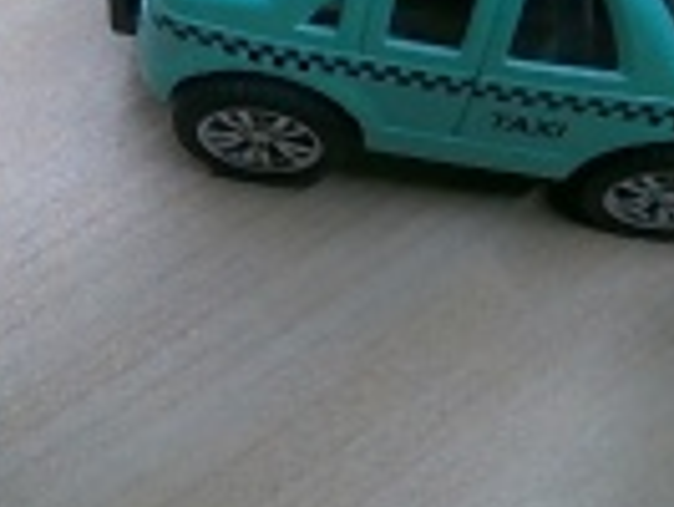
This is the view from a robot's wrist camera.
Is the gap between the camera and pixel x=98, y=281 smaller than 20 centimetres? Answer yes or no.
Yes.
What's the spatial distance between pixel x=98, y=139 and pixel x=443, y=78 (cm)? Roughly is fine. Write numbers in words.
Four centimetres.
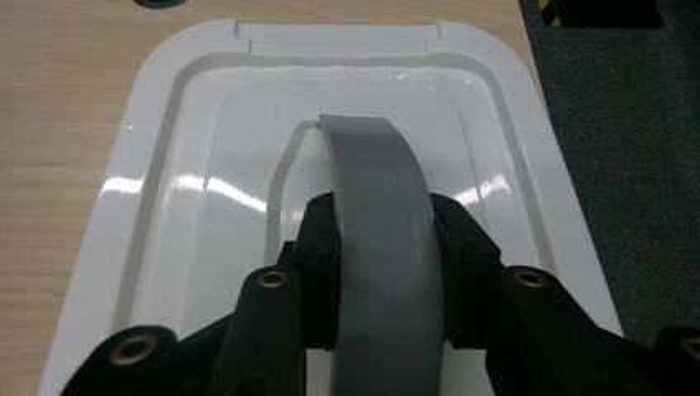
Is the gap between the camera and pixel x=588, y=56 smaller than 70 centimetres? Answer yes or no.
No.
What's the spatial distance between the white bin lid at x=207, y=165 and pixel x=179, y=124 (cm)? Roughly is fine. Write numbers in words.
Three centimetres.
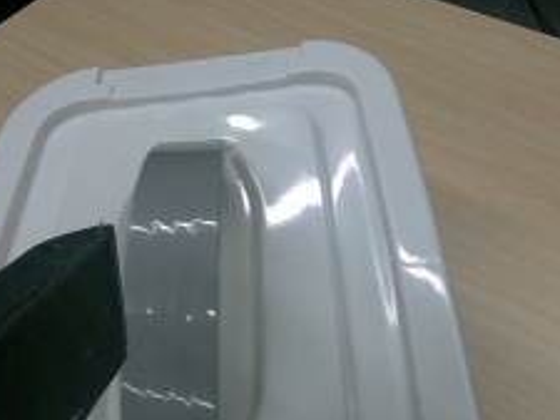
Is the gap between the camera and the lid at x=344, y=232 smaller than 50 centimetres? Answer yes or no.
Yes.
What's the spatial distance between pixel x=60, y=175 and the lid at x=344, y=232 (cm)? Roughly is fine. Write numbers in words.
Twelve centimetres.
